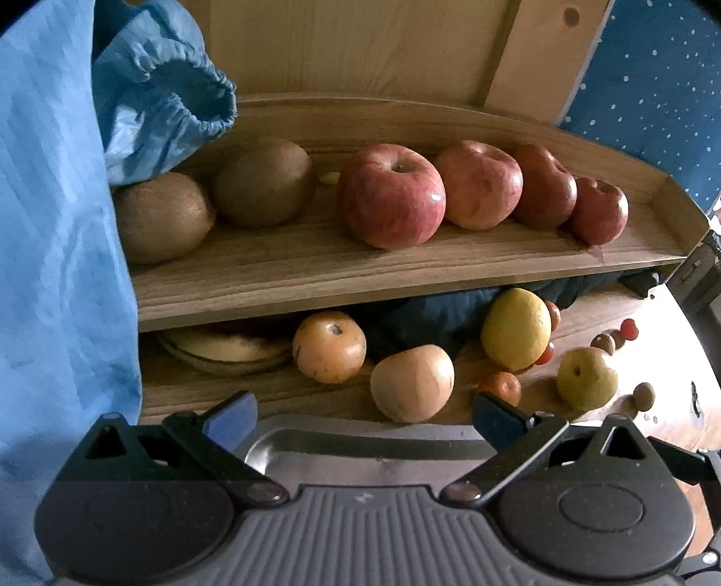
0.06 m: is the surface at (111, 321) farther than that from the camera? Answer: yep
